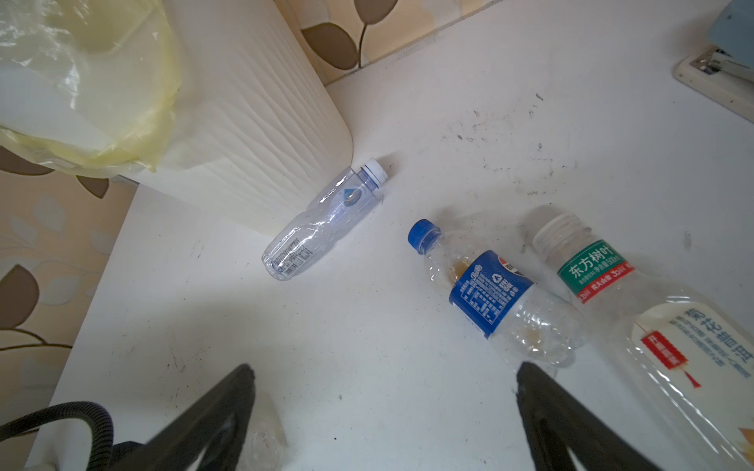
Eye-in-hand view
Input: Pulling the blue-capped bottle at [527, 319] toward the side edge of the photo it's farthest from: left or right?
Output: Left
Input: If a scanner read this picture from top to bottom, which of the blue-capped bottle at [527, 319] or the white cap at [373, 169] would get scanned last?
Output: The blue-capped bottle
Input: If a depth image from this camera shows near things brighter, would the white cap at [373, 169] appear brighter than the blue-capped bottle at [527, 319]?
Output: No
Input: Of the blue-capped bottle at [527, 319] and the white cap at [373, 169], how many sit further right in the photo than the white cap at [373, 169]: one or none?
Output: One
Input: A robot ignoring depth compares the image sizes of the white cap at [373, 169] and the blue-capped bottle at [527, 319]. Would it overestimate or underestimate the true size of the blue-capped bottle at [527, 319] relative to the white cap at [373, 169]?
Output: Overestimate
